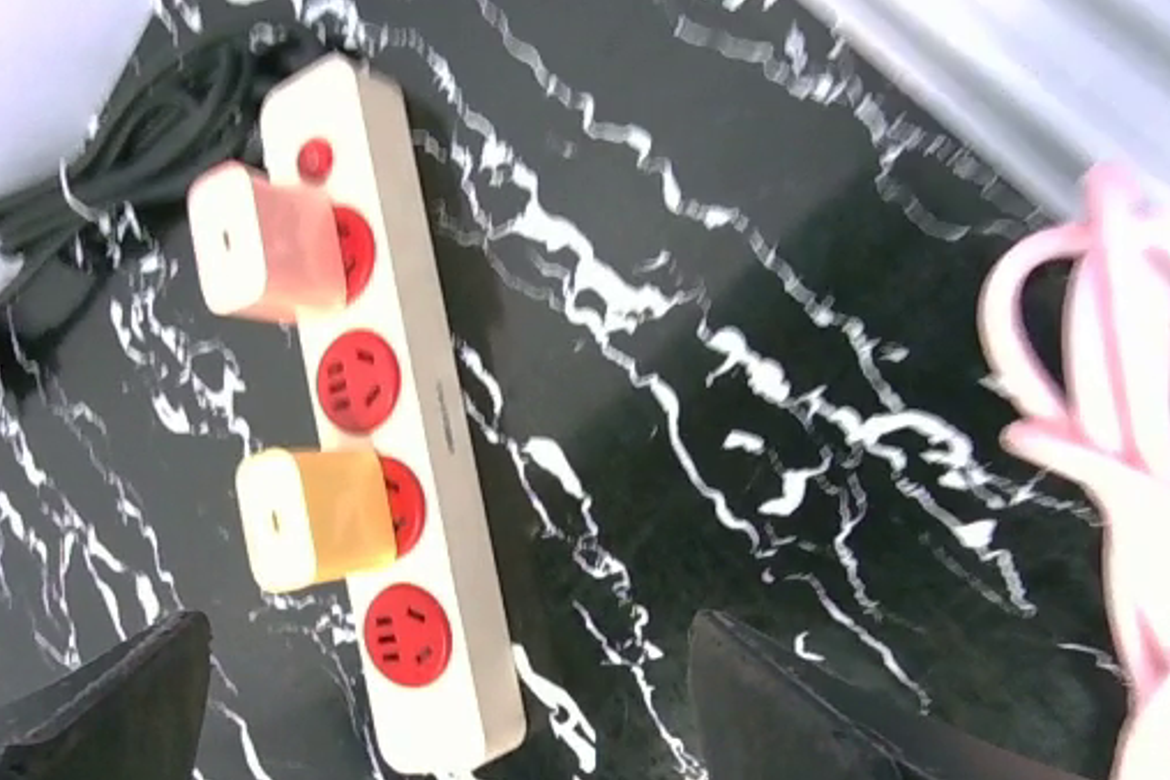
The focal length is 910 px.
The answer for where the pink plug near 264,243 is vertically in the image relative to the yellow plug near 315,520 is up.
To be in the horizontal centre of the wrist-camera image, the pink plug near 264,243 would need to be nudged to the right.
